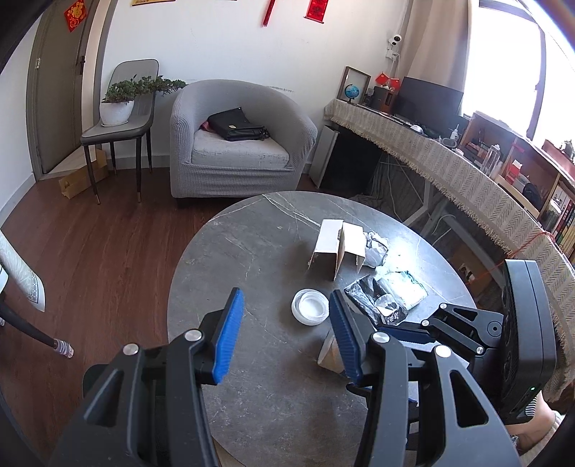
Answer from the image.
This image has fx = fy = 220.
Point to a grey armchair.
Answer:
(237,144)
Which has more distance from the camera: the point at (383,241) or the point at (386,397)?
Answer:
The point at (383,241)
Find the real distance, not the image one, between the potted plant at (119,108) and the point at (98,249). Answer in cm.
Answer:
Around 73.4 cm
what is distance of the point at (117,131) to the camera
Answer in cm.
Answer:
Around 77.0 cm
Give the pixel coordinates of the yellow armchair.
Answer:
I can't tell, because I don't see any yellow armchair.
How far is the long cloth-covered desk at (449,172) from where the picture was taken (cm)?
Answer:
Around 71.1 cm
